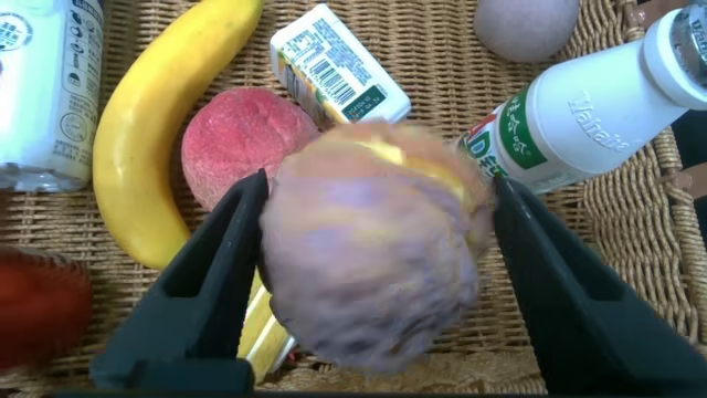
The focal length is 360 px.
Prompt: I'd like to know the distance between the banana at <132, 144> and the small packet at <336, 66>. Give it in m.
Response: 0.11 m

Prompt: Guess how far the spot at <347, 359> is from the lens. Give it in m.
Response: 0.09 m

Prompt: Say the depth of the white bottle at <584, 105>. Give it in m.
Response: 0.13 m

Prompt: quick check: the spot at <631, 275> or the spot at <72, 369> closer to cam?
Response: The spot at <72, 369>

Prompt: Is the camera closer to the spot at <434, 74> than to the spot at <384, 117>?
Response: No

